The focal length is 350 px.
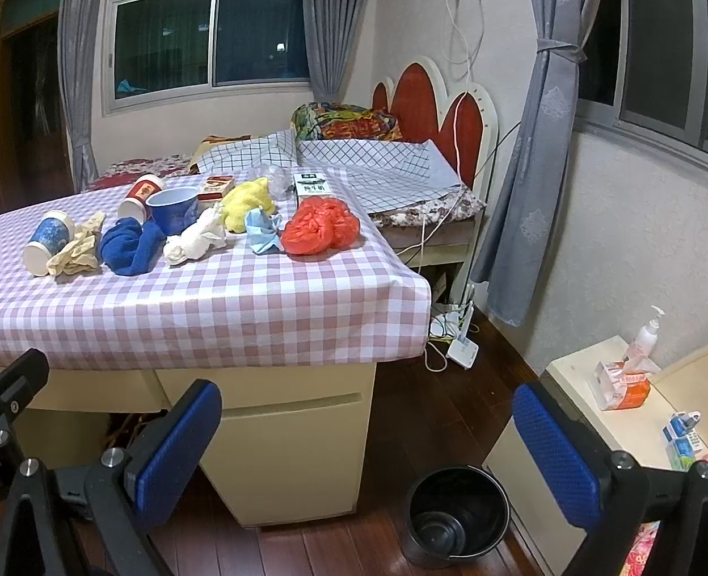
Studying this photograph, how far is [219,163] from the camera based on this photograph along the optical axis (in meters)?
1.40

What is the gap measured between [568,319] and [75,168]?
9.956ft

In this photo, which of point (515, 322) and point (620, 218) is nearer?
point (620, 218)

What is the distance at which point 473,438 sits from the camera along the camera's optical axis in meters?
1.01

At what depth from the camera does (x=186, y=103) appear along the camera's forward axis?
2.04 meters

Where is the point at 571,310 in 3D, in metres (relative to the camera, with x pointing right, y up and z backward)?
(0.701, -0.075, -0.959)

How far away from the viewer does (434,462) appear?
3.097ft

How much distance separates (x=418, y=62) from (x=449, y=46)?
0.809 feet

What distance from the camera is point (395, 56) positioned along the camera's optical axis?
185.9cm

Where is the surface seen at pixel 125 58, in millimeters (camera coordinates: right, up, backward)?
(-1701, 1671, -1708)

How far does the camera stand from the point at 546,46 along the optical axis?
678 millimetres

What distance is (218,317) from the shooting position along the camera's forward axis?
331mm

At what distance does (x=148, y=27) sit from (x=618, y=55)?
2786mm

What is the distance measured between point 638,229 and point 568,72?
0.47m

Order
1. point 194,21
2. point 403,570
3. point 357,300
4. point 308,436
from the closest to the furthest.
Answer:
point 357,300, point 308,436, point 403,570, point 194,21

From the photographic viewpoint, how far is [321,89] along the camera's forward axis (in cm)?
223.7

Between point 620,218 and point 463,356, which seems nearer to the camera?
point 620,218

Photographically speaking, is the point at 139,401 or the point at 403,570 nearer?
the point at 139,401

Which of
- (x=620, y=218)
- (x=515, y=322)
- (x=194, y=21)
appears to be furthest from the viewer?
(x=194, y=21)

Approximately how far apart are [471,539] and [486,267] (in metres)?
0.88

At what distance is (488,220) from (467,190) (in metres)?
0.15

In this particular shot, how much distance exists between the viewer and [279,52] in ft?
6.92

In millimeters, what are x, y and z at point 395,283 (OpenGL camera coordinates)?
(44, 5, -372)
